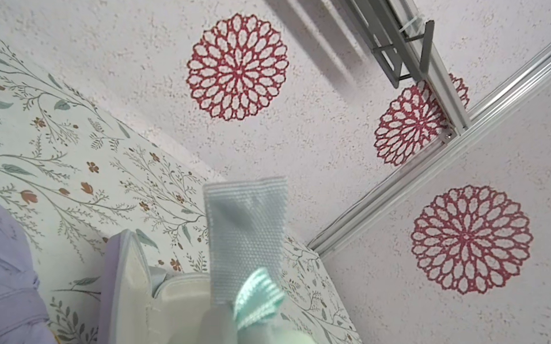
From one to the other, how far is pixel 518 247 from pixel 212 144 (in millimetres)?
572

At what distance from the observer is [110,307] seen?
0.261 meters

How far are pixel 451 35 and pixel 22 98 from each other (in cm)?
66.3

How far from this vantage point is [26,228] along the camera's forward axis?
0.291m

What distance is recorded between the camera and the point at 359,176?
2.836ft

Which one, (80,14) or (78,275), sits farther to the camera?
(80,14)

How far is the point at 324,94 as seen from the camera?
0.702 metres

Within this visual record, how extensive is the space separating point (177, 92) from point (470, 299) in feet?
2.040

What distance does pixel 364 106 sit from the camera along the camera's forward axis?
0.752 metres

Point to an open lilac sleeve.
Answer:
(110, 326)

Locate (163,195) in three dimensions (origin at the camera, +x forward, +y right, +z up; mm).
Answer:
(493, -148, -29)

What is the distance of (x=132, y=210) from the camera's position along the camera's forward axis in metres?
0.419

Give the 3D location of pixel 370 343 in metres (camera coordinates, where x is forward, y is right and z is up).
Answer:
(0.790, 0.189, -0.329)

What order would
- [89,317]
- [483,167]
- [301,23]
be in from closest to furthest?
[89,317]
[301,23]
[483,167]

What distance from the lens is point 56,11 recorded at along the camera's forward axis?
47.2cm

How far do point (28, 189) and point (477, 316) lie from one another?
726 millimetres

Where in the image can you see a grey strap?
(247, 236)

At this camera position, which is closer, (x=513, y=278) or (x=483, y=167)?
(x=513, y=278)

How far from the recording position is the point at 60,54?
500mm
